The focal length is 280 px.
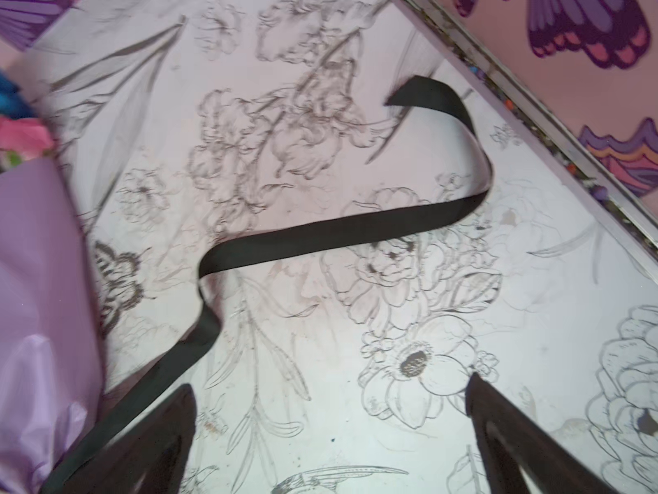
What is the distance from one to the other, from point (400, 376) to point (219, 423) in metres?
0.159

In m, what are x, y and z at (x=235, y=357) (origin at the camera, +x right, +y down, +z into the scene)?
(-0.081, 0.089, 0.245)

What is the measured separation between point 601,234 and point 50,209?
47.0 centimetres

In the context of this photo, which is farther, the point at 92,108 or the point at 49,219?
the point at 92,108

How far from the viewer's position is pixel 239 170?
0.261m

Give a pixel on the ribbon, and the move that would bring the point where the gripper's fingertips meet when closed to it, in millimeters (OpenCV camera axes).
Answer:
[329, 231], offset (0, -61, 144)

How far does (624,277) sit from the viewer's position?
0.197m

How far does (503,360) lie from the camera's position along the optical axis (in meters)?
0.207

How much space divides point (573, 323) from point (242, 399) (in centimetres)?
26.4

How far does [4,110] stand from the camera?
0.887 feet

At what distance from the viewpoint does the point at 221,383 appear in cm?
24.6

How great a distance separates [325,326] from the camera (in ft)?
0.766

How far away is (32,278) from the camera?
9.30 inches

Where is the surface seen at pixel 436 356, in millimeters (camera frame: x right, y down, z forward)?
(83, 79, 216)

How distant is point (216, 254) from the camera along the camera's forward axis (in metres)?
0.254

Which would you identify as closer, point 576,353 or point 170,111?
point 576,353

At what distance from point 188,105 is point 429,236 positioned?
0.858 ft
